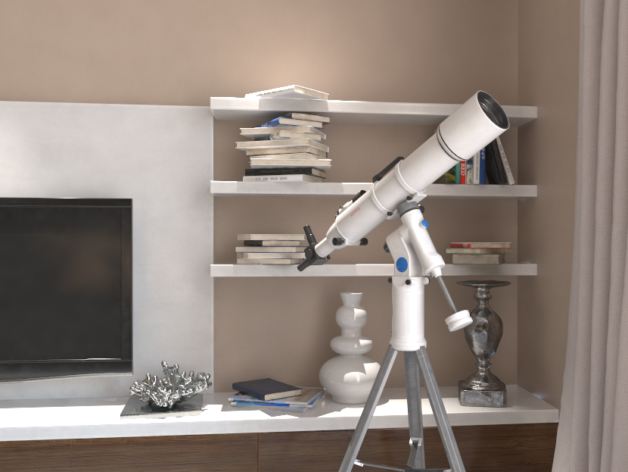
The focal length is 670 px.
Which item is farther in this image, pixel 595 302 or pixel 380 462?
pixel 380 462

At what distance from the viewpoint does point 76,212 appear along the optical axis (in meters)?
2.65

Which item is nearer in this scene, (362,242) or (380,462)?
(362,242)

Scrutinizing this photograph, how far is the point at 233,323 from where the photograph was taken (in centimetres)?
286

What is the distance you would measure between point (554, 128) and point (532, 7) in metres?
0.60

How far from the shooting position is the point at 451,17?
2927 mm

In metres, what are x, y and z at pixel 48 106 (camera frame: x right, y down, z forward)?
(-1.07, -0.52, 2.79)

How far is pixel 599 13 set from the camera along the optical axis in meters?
1.94

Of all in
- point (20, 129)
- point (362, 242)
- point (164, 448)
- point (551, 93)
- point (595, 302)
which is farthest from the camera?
point (20, 129)

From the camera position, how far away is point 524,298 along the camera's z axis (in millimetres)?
2841

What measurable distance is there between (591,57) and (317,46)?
1285mm

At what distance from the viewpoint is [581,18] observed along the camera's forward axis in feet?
6.82

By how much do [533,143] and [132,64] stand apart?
171 centimetres

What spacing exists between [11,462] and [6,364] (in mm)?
409

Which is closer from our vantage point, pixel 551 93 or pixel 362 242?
pixel 362 242

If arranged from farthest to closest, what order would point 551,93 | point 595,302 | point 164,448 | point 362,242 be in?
point 551,93
point 164,448
point 362,242
point 595,302

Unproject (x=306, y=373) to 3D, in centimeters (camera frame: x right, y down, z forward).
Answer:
(-3, 60, 288)

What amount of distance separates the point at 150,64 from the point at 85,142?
16.6 inches

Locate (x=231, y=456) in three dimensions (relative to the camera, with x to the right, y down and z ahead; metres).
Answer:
(-0.29, 0.79, 2.41)

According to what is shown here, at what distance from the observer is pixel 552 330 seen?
2543 millimetres

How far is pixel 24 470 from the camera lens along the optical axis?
7.79 feet

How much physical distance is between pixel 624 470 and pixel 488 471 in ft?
3.20

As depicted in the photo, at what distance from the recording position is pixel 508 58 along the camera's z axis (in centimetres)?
294
